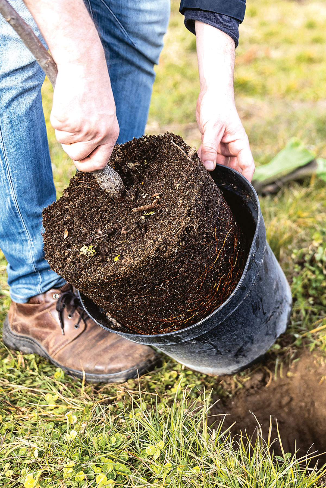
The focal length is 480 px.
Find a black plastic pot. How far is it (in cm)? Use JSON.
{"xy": [242, 305], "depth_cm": 68.3}
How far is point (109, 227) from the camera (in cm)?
65.9
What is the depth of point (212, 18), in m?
0.72
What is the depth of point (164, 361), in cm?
88.1
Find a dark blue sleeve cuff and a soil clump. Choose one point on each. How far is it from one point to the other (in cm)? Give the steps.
Dark blue sleeve cuff: pixel (213, 21), depth ~ 72.4 cm
Soil clump: pixel (149, 238), depth ~ 61.3 cm
Gap in the image plane ~ 34.0 cm
Depth gap = 72.4 - 61.3 = 11.1 cm
Distance = sqrt(gap in the image plane**2 + depth gap**2) = sqrt(34.0**2 + 11.1**2) = 35.8 cm
